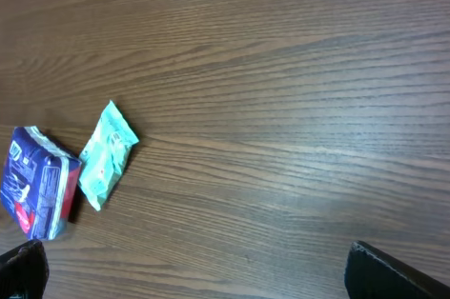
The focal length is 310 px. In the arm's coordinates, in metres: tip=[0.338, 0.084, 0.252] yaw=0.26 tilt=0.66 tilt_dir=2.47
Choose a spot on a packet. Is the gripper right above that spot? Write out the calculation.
Packet: at (105, 153)
Spot straight below the gripper: (298, 196)
Error right in the picture ≈ -0.247 m
Error up in the picture ≈ 0.050 m
Picture right, in the arm's axes = (cos(yaw), sin(yaw)) = (cos(0.26), sin(0.26)) = (0.966, 0.257)
Picture up, in the arm's axes = (-sin(yaw), cos(yaw)) = (-0.257, 0.966)
Move = error right * picture right + error up * picture up = -0.247 * (0.966, 0.257) + 0.050 * (-0.257, 0.966) = (-0.251, -0.015) m
Goal = tip + move = (0.338, 0.084) + (-0.251, -0.015) = (0.087, 0.069) m
Length of the move = sqrt((-0.251)^2 + (-0.015)^2) = 0.251 m
Lined up (within 0.02 m)? 0.251 >= 0.02, so no
